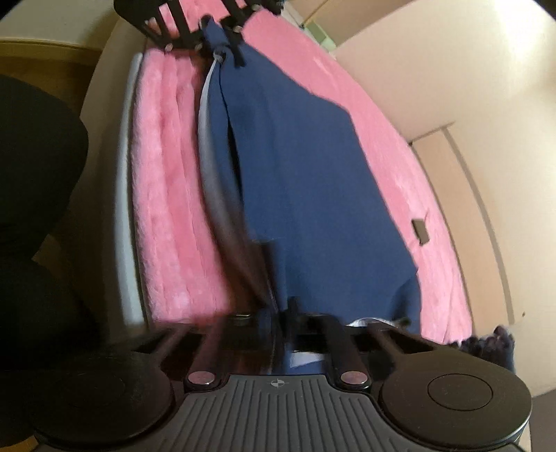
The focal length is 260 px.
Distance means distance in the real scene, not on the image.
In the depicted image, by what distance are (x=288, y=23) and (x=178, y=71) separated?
67.8 cm

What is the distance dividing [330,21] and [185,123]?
3.662 feet

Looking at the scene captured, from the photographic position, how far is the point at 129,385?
49 millimetres

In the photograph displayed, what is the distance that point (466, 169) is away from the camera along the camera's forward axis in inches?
58.12

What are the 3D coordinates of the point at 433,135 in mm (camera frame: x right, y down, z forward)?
(1188, -787, 1621)

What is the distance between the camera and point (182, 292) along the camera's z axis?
12.0 centimetres

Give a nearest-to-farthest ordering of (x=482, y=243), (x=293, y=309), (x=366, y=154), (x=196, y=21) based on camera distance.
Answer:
(x=293, y=309) → (x=196, y=21) → (x=366, y=154) → (x=482, y=243)

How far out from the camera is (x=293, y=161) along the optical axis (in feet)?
0.660

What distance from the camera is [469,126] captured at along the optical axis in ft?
4.677

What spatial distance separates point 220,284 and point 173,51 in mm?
212

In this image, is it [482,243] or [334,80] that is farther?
[482,243]

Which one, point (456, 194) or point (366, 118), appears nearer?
point (366, 118)

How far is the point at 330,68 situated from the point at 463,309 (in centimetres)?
125.7

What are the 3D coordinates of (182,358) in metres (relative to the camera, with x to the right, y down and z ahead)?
(-0.029, 0.036, 0.069)

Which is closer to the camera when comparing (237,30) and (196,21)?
(237,30)

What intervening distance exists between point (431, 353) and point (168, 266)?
0.397 feet

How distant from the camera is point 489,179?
4.480 ft

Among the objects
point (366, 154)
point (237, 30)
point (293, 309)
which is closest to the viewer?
point (293, 309)

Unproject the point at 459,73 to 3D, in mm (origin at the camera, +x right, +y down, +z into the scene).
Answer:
(1034, -937, 973)

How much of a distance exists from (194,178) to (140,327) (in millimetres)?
86

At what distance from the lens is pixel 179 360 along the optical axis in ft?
0.221

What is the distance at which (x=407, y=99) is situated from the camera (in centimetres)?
123.6

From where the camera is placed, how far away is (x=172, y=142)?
145 millimetres
